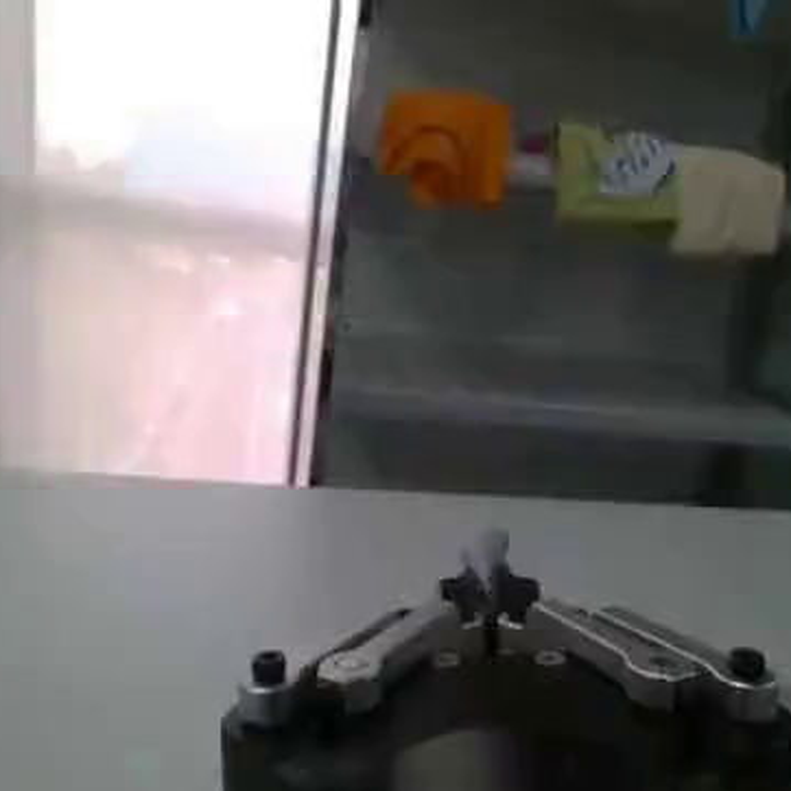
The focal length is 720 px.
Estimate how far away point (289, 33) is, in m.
1.419
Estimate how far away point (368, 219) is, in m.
1.343
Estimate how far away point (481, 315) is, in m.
1.445
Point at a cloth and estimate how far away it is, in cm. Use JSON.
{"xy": [446, 130], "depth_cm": 96.1}
